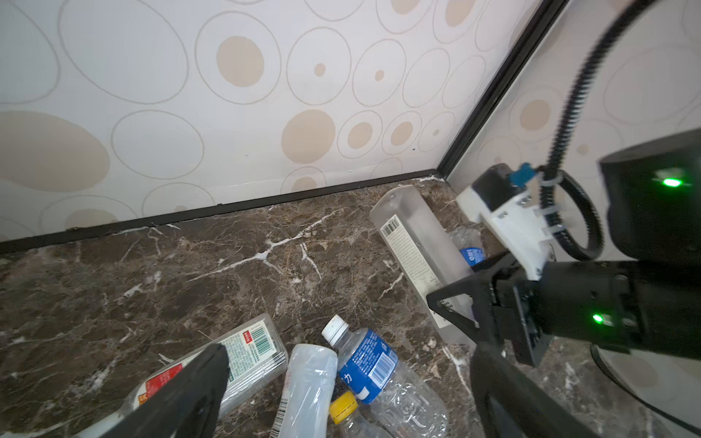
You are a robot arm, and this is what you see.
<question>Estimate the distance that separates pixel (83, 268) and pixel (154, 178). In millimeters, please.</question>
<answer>Somewhere around 138 mm.</answer>
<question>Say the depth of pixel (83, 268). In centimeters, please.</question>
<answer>Approximately 31.3 cm.</answer>
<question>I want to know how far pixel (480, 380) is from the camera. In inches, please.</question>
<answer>3.5 in or so.</answer>
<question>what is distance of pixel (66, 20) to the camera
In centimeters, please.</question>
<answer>22.7 cm from the camera.</answer>
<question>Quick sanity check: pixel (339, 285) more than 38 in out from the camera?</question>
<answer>no</answer>
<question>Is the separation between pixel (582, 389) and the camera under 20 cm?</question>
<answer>no</answer>
